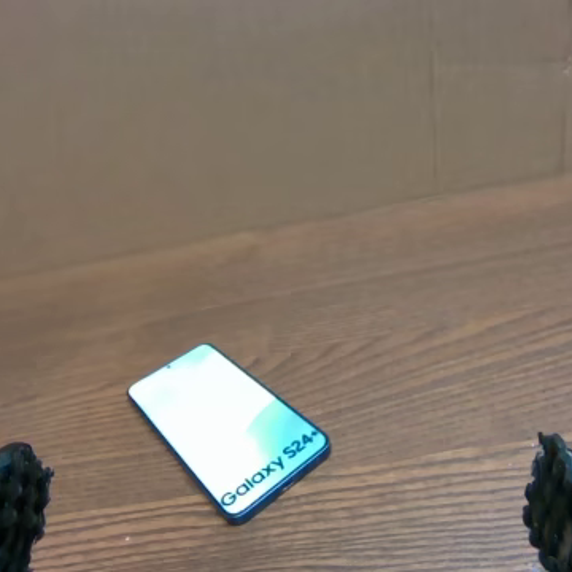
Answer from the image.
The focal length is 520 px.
The phone seen at (247, 444) measures 7.5 cm across.
From the lens, the phone seen at (247, 444) is about 31.8 cm away.
